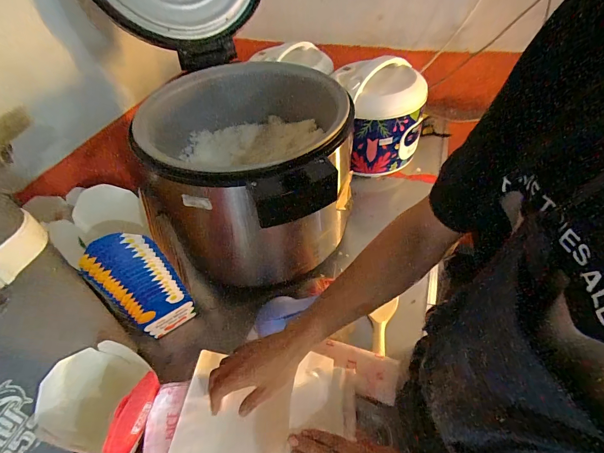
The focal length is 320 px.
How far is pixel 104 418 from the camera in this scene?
1.543 feet

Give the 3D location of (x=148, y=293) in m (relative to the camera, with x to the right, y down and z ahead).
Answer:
(-0.250, 0.108, 0.526)

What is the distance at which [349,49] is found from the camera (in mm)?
976

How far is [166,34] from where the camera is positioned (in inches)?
26.20

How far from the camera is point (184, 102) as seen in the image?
2.266 feet

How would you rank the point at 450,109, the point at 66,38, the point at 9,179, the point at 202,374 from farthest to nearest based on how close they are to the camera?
the point at 450,109, the point at 66,38, the point at 9,179, the point at 202,374

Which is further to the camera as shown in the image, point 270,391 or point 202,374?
point 202,374

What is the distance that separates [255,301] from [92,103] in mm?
624

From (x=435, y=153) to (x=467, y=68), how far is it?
253 mm

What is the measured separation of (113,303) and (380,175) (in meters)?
0.660

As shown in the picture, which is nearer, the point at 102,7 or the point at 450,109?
the point at 102,7

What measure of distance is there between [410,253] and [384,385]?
242 mm

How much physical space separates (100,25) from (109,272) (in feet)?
1.658

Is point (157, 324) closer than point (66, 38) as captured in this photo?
Yes

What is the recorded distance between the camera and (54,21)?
2.073 ft

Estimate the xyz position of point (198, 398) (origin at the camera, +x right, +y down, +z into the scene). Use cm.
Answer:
(-16.2, 27.1, 50.8)

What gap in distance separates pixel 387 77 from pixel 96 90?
2.257 feet

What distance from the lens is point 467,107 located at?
0.992m

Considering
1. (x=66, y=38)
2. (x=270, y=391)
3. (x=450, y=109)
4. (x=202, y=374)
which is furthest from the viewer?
(x=450, y=109)

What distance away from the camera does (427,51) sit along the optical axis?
3.435 feet

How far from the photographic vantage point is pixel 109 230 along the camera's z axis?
20.91 inches

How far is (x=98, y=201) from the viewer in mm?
503

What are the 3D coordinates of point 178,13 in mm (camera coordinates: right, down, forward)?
(-255, -438, 666)
